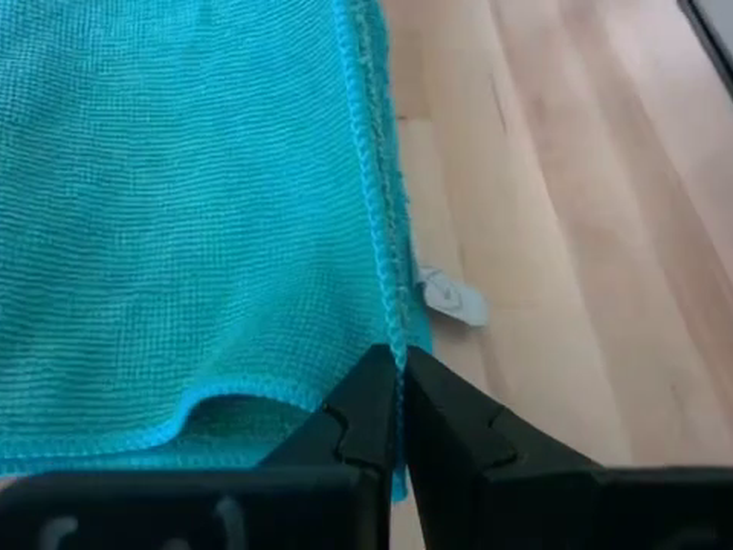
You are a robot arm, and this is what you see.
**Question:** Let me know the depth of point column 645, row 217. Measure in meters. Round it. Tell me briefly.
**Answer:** It's 0.21 m away.

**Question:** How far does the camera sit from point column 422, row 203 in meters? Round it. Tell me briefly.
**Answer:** I'd say 0.18 m.

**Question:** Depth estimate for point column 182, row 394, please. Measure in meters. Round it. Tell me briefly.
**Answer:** Roughly 0.12 m from the viewpoint.

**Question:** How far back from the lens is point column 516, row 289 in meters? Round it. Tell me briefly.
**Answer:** Maybe 0.17 m.

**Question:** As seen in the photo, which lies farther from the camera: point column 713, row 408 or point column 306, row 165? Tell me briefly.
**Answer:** My answer is point column 713, row 408.

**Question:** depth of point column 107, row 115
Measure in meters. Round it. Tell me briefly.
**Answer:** I'd say 0.14 m.

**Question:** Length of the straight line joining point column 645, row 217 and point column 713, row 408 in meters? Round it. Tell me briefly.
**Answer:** About 0.08 m, straight-line.

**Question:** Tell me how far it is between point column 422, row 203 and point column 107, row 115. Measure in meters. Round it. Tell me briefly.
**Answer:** About 0.10 m.

